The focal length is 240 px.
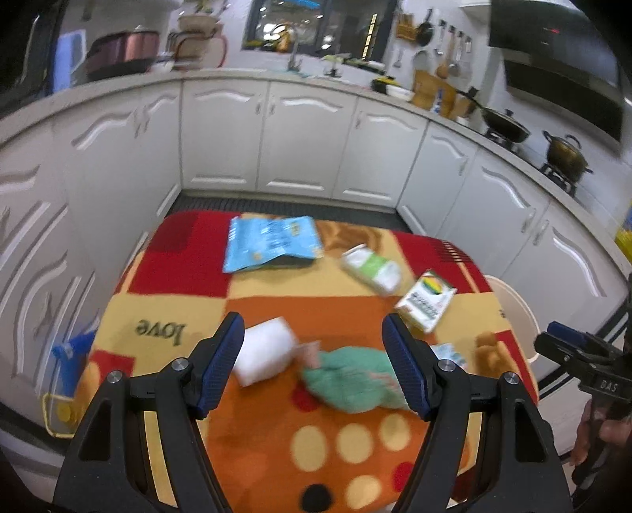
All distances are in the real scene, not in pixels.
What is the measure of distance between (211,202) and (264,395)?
130.8cm

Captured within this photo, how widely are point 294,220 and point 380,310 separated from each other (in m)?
0.17

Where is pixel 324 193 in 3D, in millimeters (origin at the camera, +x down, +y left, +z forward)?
(-390, -73, 1430)

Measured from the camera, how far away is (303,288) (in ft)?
0.95

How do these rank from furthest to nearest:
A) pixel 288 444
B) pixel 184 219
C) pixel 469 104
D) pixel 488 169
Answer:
pixel 469 104 → pixel 488 169 → pixel 184 219 → pixel 288 444

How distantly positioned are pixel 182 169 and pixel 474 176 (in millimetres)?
1511

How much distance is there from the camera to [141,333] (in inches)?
7.69

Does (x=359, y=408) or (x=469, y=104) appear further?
(x=469, y=104)

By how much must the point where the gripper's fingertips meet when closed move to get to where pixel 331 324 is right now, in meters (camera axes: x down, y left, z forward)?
(0.038, -0.020, 0.126)

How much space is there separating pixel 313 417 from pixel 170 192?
1.27 m

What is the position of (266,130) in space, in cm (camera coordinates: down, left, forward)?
(-66.1, 23.8, 112.3)

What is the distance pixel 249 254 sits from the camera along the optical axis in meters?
0.28

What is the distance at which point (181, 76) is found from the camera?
2.552ft

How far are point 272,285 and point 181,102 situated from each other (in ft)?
3.96

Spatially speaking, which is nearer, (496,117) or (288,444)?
(288,444)

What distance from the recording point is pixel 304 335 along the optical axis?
24.1 cm

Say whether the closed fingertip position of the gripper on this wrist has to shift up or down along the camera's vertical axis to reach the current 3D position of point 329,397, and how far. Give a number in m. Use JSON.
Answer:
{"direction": "down", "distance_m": 0.076}

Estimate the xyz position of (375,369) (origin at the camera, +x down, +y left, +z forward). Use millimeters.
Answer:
(88, -50, 174)

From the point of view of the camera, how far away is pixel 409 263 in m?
0.37

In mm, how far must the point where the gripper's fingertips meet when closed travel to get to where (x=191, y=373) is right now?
73

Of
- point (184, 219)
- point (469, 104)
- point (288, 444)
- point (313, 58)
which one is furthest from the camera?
point (313, 58)

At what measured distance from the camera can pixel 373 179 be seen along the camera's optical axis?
140.6cm

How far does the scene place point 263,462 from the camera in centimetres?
13.8

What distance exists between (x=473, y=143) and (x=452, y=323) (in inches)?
39.69

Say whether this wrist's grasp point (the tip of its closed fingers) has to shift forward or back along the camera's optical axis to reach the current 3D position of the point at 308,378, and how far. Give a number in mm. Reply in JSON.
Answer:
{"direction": "forward", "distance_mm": 56}

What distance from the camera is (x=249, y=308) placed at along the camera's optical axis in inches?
9.98
